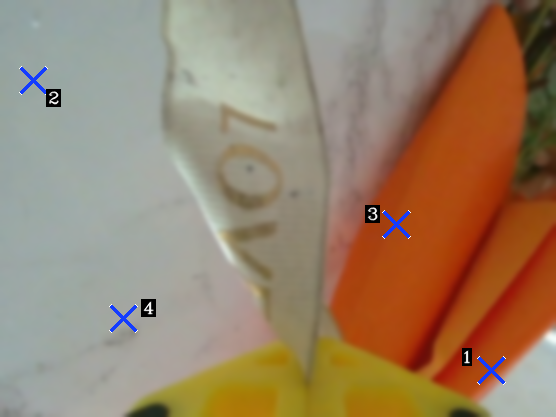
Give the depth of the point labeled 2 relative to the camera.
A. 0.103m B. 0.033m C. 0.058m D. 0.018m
A
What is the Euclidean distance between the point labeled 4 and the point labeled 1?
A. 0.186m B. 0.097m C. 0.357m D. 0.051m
A
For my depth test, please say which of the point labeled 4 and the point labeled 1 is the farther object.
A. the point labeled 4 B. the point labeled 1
B
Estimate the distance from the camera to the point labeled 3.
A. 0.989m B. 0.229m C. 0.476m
B
